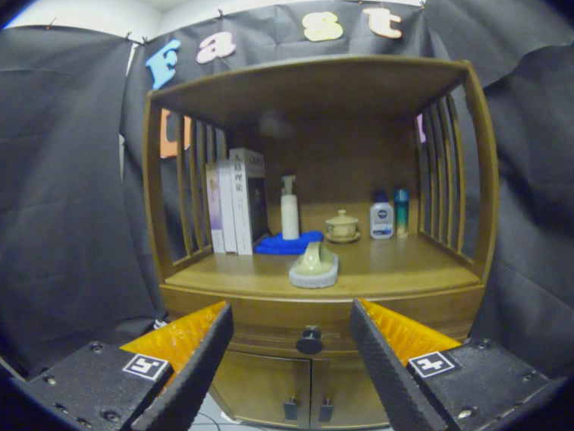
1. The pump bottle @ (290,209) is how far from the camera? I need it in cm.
63.0
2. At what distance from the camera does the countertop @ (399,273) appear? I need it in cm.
36.9
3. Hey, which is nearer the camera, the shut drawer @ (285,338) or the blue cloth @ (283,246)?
shut drawer
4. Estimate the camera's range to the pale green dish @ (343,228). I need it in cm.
58.0
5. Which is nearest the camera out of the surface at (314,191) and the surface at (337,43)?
surface at (314,191)
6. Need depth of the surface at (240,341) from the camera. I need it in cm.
34.8
